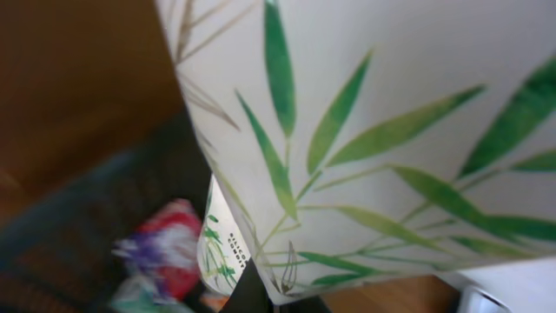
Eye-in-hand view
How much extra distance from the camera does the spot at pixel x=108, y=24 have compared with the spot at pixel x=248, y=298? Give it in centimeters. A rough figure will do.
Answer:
39
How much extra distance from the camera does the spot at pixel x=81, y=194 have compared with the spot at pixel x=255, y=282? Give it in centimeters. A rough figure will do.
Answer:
28
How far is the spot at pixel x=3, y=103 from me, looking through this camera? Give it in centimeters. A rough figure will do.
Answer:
39
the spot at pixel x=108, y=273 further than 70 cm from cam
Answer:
no
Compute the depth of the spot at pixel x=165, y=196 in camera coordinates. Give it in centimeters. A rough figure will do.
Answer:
47
